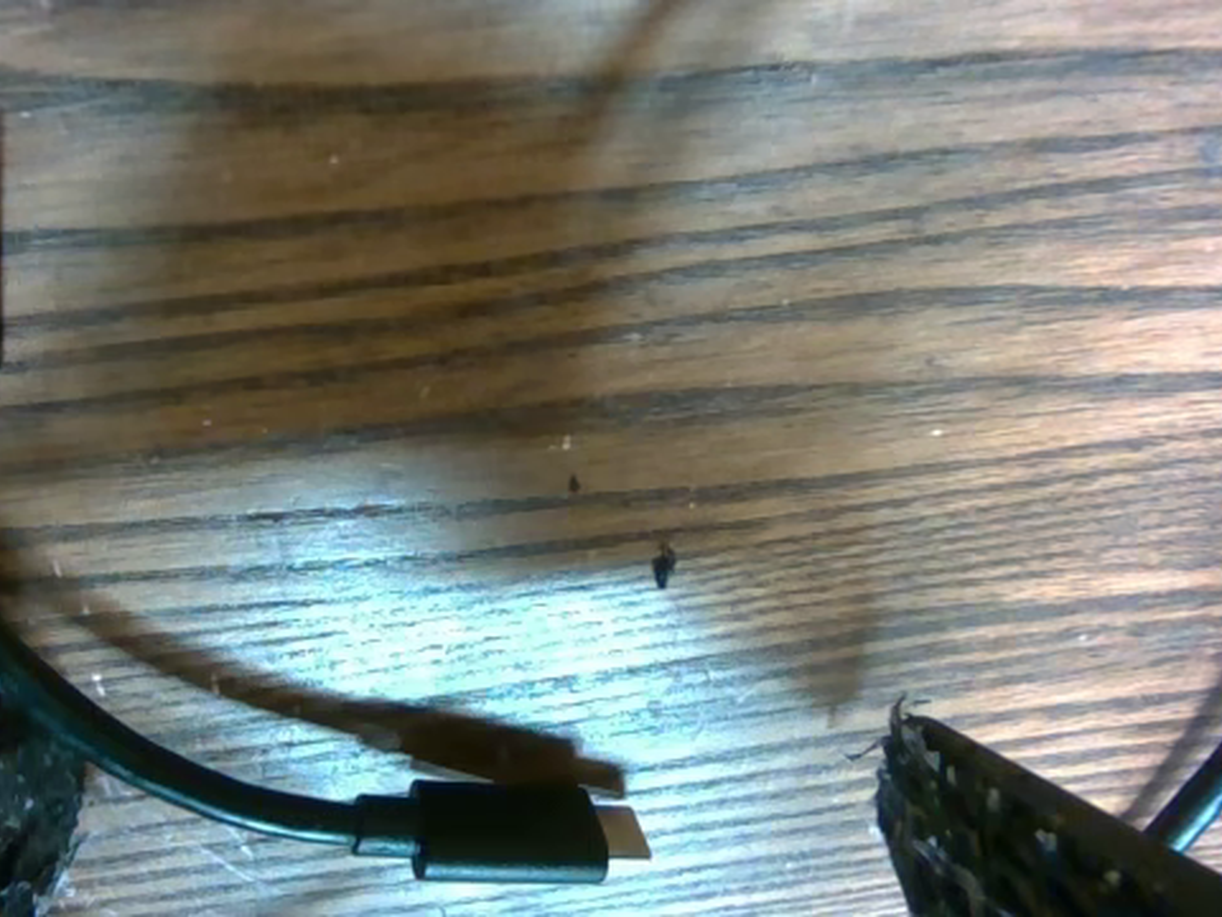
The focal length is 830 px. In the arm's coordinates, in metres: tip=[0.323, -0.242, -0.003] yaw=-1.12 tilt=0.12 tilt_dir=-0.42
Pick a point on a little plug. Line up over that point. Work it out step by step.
Little plug: at (512, 834)
Where the gripper would land: (477, 722)
Error right in the image: about 0.004 m
Error up in the image: about -0.011 m
Image right, in the arm's axes = (cos(yaw), sin(yaw)) = (cos(-1.12), sin(-1.12)) = (0.436, -0.900)
Image up, in the arm's axes = (-sin(yaw), cos(yaw)) = (0.900, 0.436)
Move = error right * image right + error up * image up = 0.004 * (0.436, -0.900) + (-0.011) * (0.900, 0.436) = (-0.008, -0.008) m
Goal = tip + move = (0.323, -0.242) + (-0.008, -0.008) = (0.315, -0.250) m
Length of the move = sqrt((-0.008)^2 + (-0.008)^2) = 0.011 m
Already lined up (within 0.02 m)? 0.011 < 0.02, so yes
